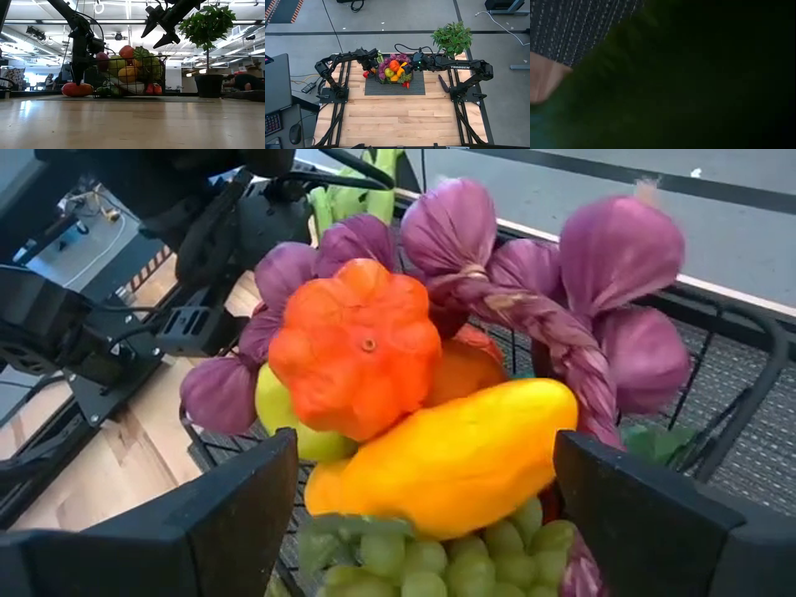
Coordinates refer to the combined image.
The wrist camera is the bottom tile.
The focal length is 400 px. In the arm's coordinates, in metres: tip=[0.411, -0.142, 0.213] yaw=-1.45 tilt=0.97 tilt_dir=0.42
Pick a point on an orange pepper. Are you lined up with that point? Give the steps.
Orange pepper: at (363, 349)
Spot straight below the gripper: (469, 484)
Gap right in the picture: about -0.030 m
Gap up in the picture: about 0.047 m
Picture right, in the arm's axes = (cos(yaw), sin(yaw)) = (cos(-1.45), sin(-1.45)) = (0.121, -0.993)
Picture up, in the arm's axes = (-sin(yaw), cos(yaw)) = (0.993, 0.121)
Move = gap right * picture right + gap up * picture up = -0.030 * (0.121, -0.993) + 0.047 * (0.993, 0.121) = (0.043, 0.035) m
Goal = tip + move = (0.411, -0.142) + (0.043, 0.035) = (0.454, -0.107) m
Distance to move = sqrt(0.043^2 + 0.035^2) = 0.055 m
Lined up (within 0.02 m)? 0.055 >= 0.02, so no
